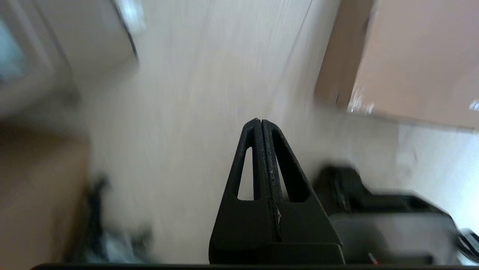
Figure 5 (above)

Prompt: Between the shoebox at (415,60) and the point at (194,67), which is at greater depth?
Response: point at (194,67)

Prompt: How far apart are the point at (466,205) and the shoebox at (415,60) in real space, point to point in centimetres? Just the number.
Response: 62.4

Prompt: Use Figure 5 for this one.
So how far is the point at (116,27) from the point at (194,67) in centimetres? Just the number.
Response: 17.7

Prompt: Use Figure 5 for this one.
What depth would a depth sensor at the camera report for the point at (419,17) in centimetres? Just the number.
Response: 43.7

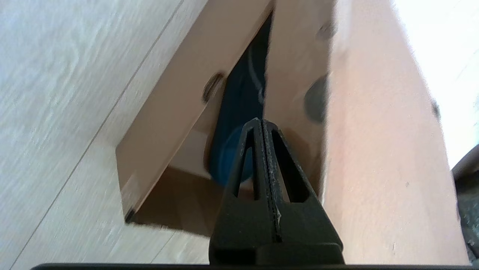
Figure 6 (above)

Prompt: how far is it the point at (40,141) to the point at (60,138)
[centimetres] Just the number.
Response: 2.1

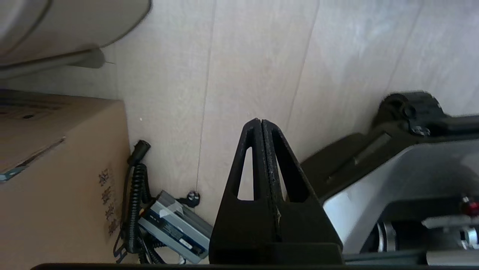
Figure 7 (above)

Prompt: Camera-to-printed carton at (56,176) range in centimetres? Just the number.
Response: 40.8

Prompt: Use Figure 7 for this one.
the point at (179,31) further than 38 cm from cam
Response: yes

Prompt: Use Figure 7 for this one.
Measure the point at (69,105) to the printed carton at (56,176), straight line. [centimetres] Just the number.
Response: 19.4

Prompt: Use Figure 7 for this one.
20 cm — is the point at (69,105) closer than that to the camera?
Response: no

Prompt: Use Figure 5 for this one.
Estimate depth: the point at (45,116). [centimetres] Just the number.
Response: 59.1

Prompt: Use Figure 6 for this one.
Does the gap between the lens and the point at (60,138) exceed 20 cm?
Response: yes

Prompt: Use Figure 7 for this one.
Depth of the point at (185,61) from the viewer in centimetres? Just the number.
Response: 54.3

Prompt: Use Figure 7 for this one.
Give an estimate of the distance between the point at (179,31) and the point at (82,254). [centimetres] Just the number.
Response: 51.5

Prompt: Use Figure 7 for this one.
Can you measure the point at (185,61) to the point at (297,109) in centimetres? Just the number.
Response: 28.1

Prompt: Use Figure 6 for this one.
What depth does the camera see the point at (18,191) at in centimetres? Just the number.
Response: 31.6

